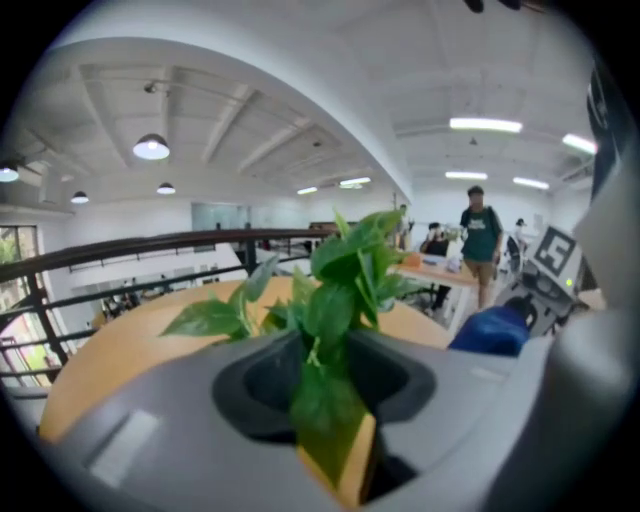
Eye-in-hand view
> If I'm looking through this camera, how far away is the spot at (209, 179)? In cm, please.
Approximately 396.9 cm
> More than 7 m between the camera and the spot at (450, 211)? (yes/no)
No
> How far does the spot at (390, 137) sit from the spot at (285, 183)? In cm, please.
Approximately 429.6 cm
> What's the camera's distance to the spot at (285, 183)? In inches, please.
Approximately 220.1 in
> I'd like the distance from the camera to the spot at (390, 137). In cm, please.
Approximately 239.1 cm
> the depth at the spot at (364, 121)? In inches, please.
Approximately 64.3 in
